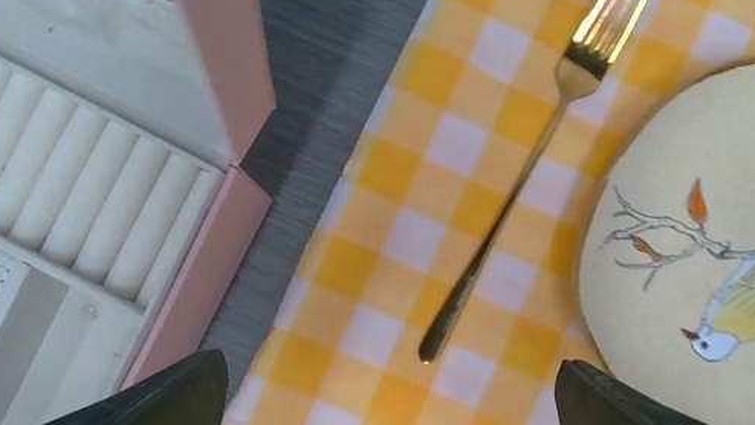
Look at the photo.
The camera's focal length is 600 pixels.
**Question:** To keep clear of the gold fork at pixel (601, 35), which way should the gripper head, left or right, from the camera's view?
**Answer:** left

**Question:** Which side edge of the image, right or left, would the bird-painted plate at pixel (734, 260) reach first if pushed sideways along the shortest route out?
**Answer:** right

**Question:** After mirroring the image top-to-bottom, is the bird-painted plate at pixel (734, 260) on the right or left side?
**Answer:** right

